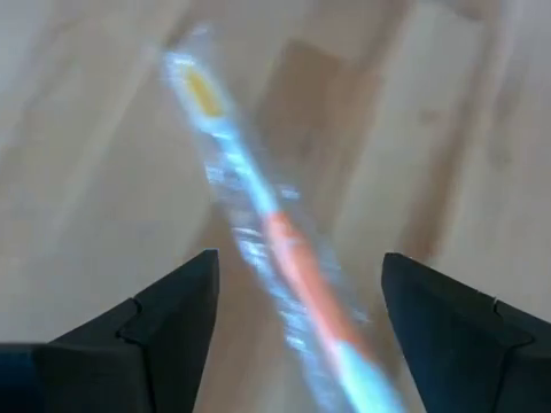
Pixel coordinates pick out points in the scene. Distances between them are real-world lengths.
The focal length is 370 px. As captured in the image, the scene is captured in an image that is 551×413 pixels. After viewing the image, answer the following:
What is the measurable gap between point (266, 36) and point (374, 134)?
60 millimetres

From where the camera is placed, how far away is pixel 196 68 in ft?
0.477

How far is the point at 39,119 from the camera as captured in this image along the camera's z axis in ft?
0.428

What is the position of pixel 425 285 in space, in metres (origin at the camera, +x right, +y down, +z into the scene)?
(0.033, 0.017, 0.083)

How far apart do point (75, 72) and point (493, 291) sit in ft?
0.595

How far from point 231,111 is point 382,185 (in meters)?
0.066

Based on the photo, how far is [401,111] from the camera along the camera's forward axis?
15.8 cm

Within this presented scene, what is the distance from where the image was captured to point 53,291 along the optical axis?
0.119 metres

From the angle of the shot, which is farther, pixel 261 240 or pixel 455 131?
pixel 455 131

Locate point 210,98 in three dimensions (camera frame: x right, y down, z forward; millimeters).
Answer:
(-25, -42, 144)

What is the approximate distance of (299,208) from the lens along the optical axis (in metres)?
0.140

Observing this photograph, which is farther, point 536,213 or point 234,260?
point 536,213

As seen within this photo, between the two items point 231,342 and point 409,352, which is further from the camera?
point 231,342

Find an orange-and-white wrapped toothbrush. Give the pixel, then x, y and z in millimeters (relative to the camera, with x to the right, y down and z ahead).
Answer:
[277,264], at (1, 21, 133)

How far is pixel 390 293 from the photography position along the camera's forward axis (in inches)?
3.94

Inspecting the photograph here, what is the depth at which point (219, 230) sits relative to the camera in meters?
0.133

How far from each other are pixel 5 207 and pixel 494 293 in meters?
0.183

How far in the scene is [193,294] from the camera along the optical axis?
79 mm
